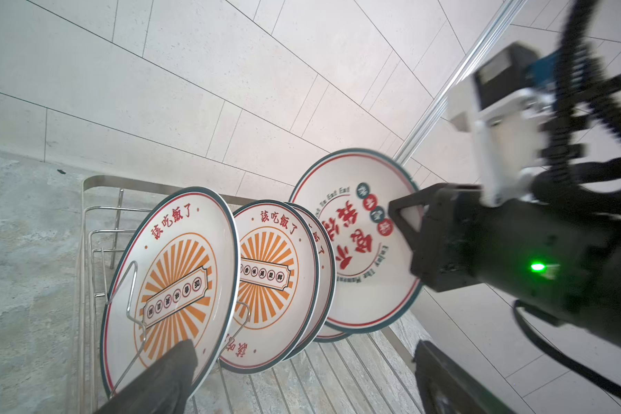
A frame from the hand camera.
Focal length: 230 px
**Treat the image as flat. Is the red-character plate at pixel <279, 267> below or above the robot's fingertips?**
Above

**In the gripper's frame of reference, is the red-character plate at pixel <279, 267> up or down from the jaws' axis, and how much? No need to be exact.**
8cm down

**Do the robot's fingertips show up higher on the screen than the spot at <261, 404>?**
Yes

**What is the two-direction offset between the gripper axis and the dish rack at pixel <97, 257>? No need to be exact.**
26cm to the left, 9cm down

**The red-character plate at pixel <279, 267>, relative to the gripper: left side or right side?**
Left

